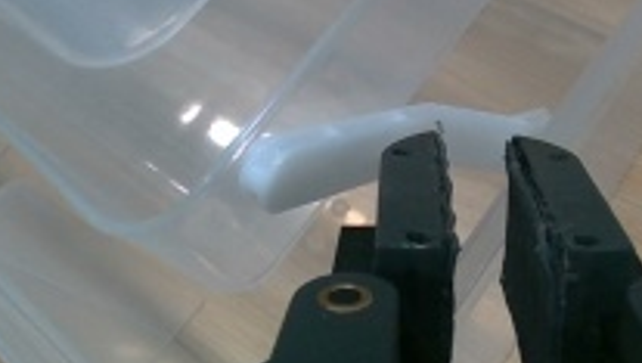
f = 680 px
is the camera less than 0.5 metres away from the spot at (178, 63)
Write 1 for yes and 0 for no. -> 1
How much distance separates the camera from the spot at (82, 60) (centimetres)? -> 31.4 centimetres
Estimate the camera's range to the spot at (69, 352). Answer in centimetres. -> 24.4 centimetres
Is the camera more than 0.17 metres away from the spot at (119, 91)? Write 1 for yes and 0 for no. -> 1
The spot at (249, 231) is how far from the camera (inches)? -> 9.5 inches
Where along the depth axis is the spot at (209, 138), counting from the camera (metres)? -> 0.273 metres
